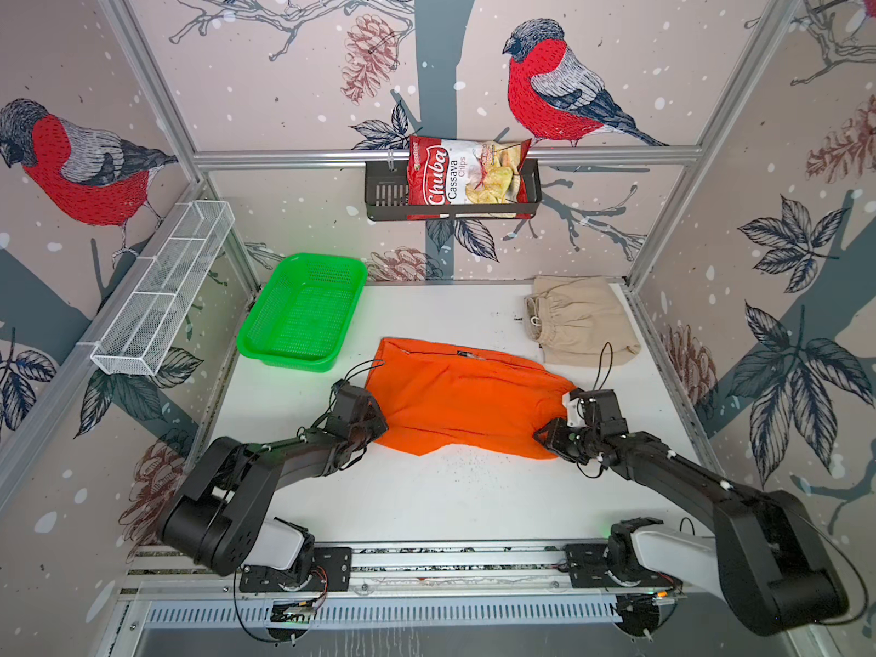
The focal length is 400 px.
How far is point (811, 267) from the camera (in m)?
0.685
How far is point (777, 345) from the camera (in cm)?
76.2
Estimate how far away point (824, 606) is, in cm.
40.7
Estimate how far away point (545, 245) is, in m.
1.186
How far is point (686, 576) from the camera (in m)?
0.540
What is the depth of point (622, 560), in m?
0.665
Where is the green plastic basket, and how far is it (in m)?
(303, 318), 1.150 m
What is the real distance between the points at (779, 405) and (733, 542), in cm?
48.5
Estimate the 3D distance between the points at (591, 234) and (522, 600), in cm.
92.0
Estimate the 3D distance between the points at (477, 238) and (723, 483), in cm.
83.7
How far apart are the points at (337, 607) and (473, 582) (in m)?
0.249
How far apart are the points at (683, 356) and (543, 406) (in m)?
0.431
